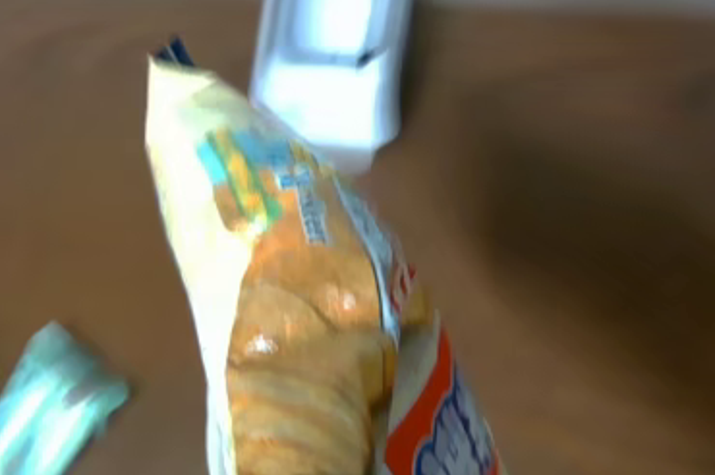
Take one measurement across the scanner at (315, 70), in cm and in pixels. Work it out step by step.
Real size ≈ 9.6 cm
Edge pixels: (254, 63), (400, 80)
Size in the image = sqrt((400 - 254)^2 + (80 - 63)^2) = 147 px
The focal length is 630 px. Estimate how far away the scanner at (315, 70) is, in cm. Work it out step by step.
Distance = focal length * real size / size in the image = 630 * 9.6 / 147 = 41.1 cm
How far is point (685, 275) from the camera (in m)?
0.379
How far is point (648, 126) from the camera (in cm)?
41.0
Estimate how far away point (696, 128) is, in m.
0.403
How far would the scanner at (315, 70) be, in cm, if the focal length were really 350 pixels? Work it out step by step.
Distance = focal length * real size / size in the image = 350 * 9.6 / 147 = 22.9 cm
